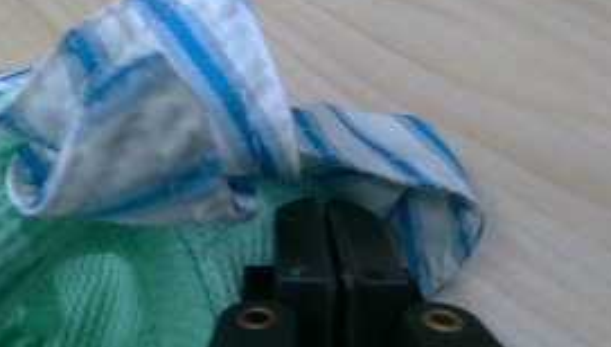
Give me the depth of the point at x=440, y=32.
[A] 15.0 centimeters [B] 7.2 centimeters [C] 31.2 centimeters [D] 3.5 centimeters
A
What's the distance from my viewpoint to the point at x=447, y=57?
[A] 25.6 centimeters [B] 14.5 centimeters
B
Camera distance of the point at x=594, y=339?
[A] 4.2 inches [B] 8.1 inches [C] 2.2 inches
A
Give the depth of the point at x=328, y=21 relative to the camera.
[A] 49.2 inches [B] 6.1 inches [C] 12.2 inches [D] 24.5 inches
B
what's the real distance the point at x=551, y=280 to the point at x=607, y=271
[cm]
1.3 centimeters.
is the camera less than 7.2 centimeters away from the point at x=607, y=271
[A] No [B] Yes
A
